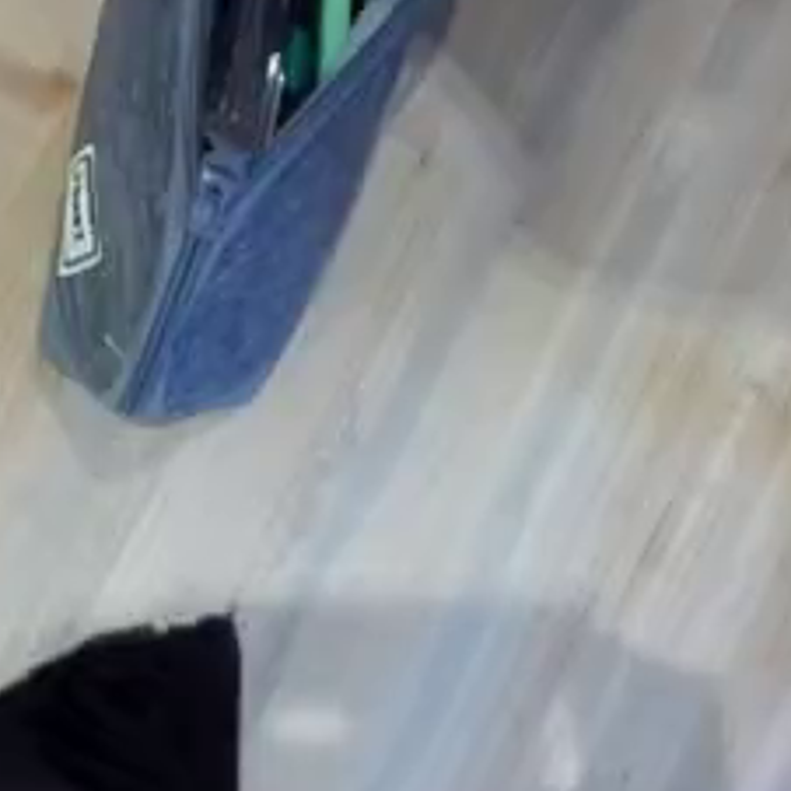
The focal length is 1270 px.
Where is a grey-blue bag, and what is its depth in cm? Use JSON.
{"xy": [201, 225], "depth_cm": 35.0}
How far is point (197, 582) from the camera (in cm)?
42.8
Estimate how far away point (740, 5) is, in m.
0.45
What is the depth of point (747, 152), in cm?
44.4
